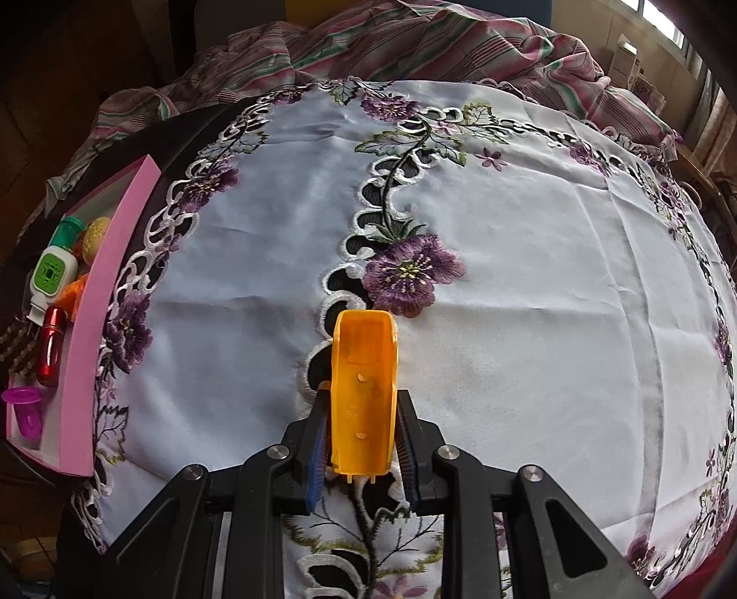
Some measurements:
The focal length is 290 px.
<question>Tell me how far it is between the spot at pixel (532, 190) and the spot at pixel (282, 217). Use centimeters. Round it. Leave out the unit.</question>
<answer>20</answer>
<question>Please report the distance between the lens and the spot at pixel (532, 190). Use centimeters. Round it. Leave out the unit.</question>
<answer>19</answer>
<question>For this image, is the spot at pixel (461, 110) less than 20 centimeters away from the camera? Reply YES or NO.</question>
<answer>NO</answer>
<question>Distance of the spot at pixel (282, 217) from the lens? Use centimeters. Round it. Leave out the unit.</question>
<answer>18</answer>
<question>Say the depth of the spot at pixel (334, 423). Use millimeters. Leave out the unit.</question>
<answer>103</answer>
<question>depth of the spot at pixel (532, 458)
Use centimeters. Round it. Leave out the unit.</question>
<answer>11</answer>
